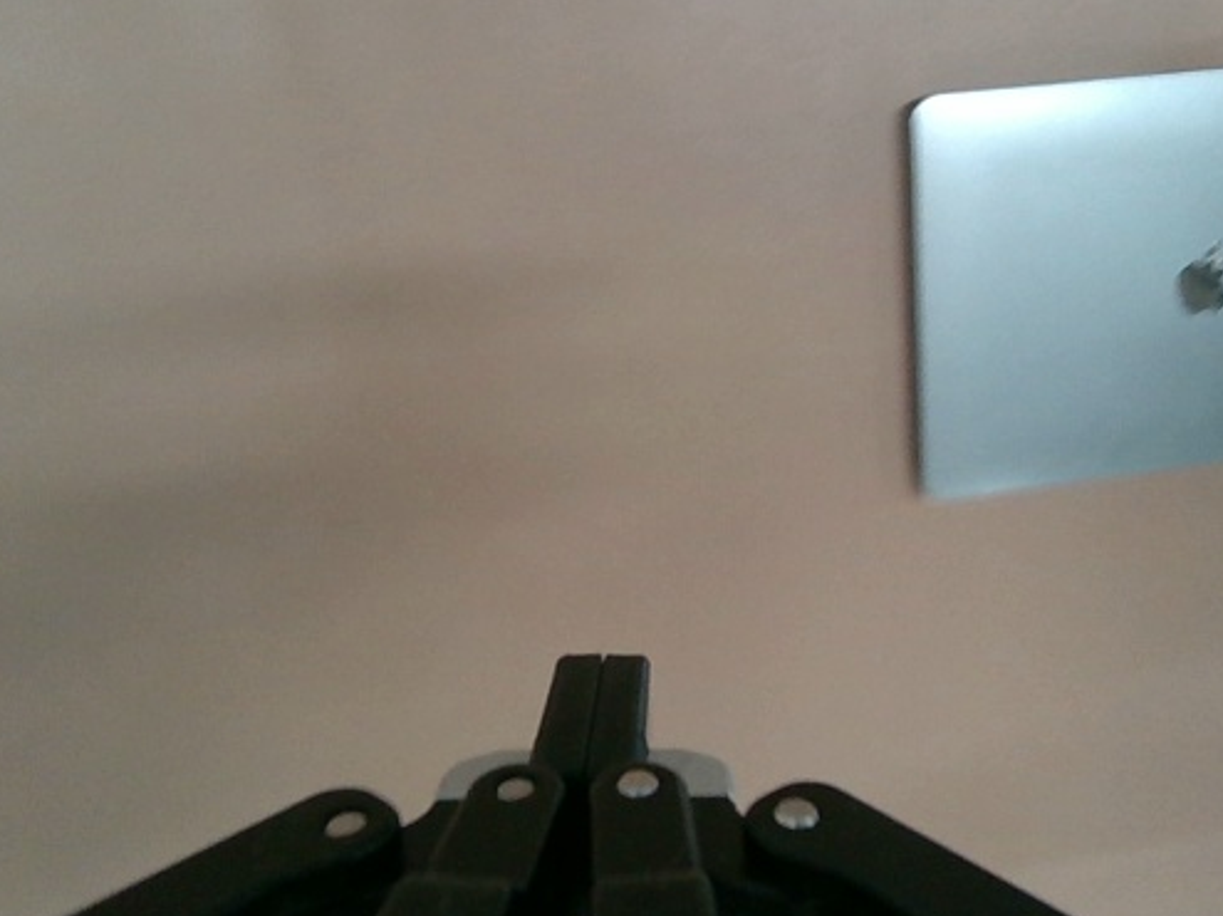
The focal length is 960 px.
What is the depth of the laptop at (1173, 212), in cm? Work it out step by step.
Physical span ≈ 21.1 cm
Opposite edges: (1161, 75), (1197, 465)
Span in the image = sqrt((1197 - 1161)^2 + (465 - 75)^2) = 392 px
Distance from the camera = focal length * physical span / span in the image = 960 * 21.1 / 392 = 51.7 cm
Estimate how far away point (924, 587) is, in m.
0.53
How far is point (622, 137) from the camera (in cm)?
45.2
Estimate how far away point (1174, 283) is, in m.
0.50
